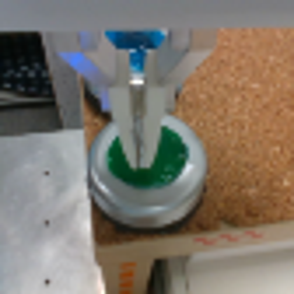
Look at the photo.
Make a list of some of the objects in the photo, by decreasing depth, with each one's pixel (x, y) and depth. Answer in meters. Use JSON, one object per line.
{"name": "black keyboard", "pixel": [22, 61], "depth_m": 1.776}
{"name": "silver metal plate", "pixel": [43, 194], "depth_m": 0.701}
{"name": "silver metal tin", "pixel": [134, 208], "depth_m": 0.192}

